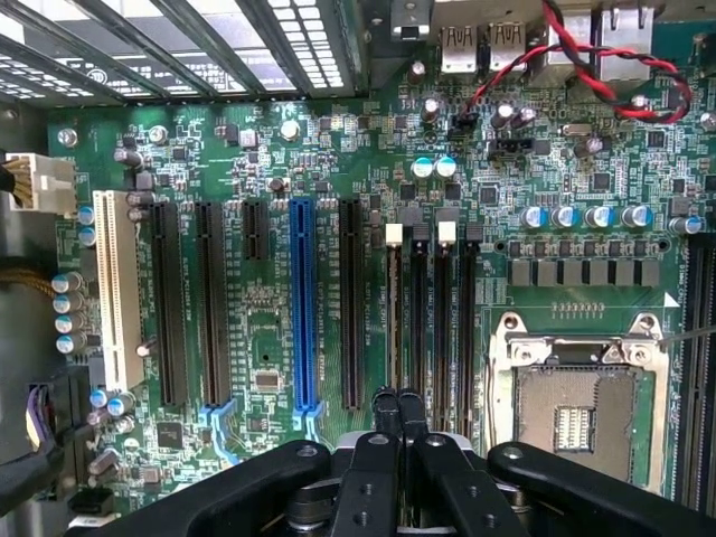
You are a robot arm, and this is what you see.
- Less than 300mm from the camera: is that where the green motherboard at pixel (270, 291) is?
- yep
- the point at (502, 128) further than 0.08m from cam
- yep
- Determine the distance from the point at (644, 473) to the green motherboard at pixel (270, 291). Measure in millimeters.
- 182mm
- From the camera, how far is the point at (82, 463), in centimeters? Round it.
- 20cm
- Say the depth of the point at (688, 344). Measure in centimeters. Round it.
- 18cm
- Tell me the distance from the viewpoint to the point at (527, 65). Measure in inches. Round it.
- 7in
